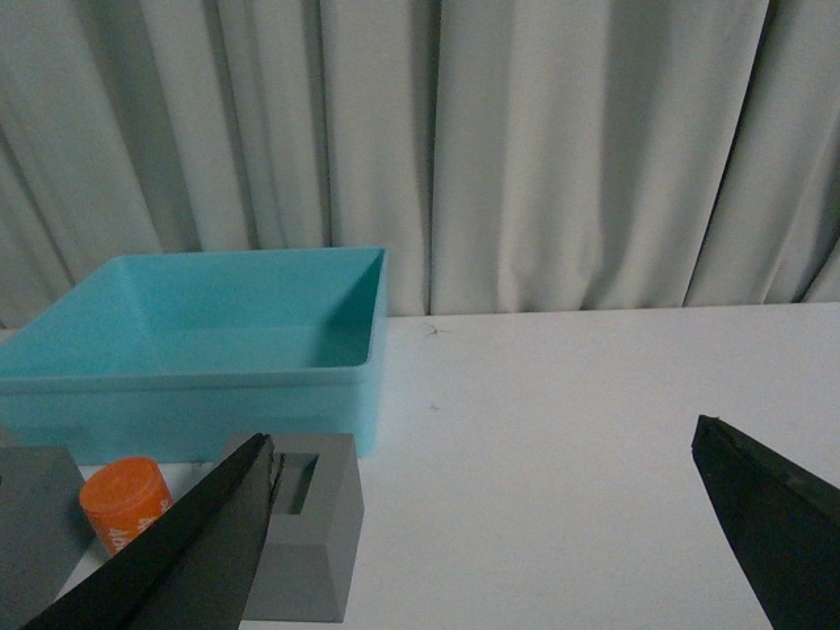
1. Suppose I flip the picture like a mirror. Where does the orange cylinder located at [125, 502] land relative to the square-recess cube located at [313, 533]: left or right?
Right
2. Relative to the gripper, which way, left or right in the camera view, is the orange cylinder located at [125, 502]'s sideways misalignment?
Left
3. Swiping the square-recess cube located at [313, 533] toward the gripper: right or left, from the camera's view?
Right
